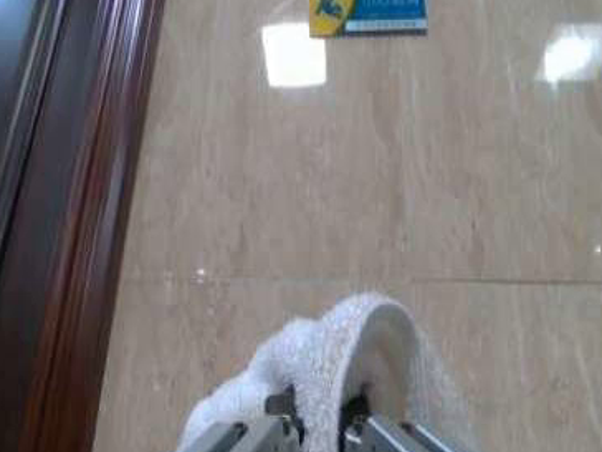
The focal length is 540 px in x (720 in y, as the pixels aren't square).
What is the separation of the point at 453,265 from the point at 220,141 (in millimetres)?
228

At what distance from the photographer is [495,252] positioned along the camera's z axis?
1.473 feet

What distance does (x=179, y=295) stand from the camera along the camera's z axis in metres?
0.45

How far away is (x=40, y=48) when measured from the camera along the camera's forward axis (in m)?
0.70

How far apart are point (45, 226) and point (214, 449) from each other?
0.52 m

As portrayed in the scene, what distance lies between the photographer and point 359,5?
56.5 centimetres

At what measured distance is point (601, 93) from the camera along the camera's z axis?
1.665 ft

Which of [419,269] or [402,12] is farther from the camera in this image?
[402,12]

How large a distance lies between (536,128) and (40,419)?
0.46m

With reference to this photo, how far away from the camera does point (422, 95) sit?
1.696 feet

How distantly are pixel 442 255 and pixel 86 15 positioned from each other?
0.54 m

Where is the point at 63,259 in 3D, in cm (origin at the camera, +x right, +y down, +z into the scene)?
(-20.4, 2.1, 45.5)

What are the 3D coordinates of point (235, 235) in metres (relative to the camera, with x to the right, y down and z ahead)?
(-0.058, 0.006, 0.468)

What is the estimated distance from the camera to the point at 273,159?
0.50 meters

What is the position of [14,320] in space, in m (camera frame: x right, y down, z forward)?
(-0.301, 0.074, 0.553)

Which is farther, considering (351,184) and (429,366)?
(351,184)

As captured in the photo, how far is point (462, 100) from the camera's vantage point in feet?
1.68

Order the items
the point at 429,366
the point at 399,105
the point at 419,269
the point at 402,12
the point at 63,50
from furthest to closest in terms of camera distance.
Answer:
the point at 63,50
the point at 402,12
the point at 399,105
the point at 419,269
the point at 429,366

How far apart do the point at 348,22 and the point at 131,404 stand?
0.35m

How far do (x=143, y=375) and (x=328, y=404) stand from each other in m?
0.28

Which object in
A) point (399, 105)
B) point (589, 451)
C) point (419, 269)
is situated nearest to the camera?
point (589, 451)

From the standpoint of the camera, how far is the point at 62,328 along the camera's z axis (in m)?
0.42

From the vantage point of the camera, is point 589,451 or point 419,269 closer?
point 589,451
